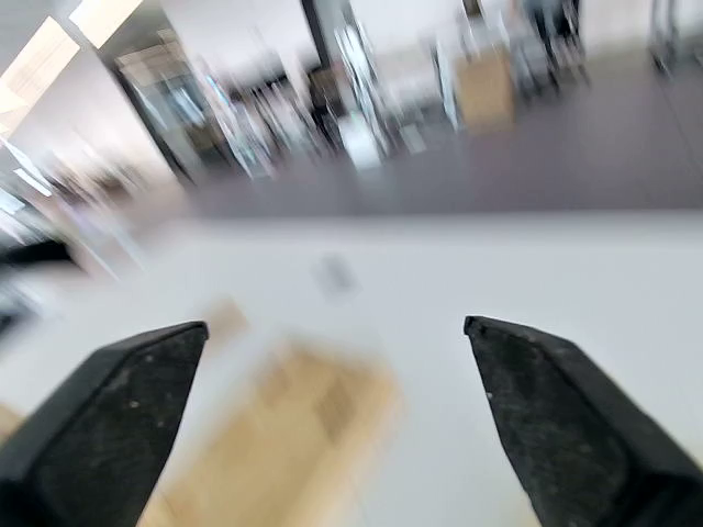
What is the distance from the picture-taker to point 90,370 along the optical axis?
6.7cm

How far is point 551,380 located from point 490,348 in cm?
2.4

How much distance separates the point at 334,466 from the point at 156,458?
204 millimetres

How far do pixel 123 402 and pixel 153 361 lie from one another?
0.040 feet

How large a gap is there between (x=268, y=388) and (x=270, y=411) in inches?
1.11

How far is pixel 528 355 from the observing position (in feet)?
0.237

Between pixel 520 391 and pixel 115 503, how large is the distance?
0.085 meters

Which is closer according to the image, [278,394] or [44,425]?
[44,425]

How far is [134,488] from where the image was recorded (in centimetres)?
6.6

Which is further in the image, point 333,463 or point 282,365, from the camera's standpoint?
point 282,365

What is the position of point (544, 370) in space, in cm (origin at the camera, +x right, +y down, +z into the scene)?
(4.0, 1.6, 6.7)

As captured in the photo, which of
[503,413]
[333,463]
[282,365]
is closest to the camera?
[503,413]

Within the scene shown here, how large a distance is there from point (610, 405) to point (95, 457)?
0.291 feet

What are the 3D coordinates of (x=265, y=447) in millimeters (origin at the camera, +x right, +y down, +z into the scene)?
(-68, 131, 280)

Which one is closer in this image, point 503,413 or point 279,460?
point 503,413

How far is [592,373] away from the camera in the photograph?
0.062 metres

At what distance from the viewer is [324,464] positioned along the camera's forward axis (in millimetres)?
252

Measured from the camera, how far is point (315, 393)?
1.011ft

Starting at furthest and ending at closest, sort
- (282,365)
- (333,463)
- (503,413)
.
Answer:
(282,365)
(333,463)
(503,413)

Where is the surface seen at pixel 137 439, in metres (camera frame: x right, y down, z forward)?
(-0.042, 0.030, 0.068)

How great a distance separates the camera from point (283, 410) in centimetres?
30.5

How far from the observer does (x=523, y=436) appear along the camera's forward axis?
7.4 centimetres

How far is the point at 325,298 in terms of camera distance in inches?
16.69
